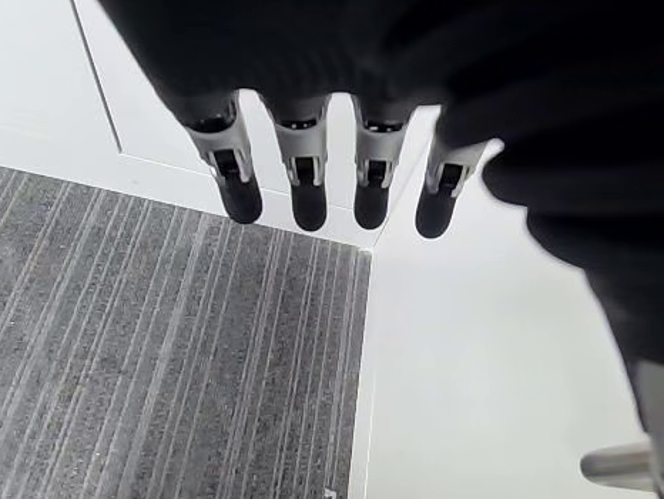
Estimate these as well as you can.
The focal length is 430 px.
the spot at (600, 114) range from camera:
6 centimetres
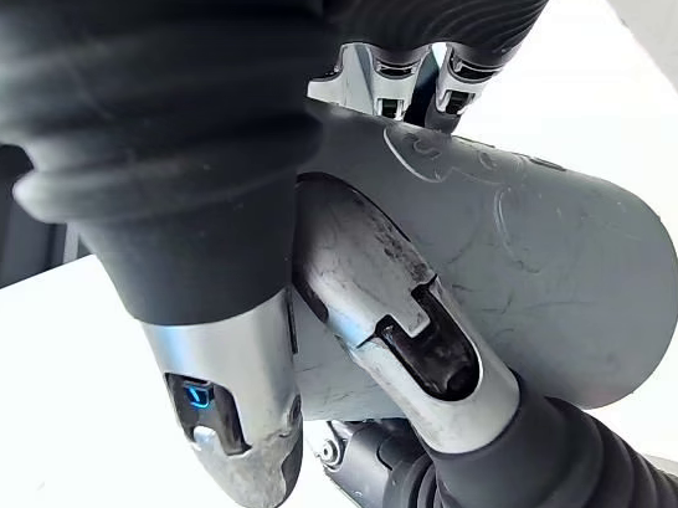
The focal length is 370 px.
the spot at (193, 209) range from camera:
5 centimetres
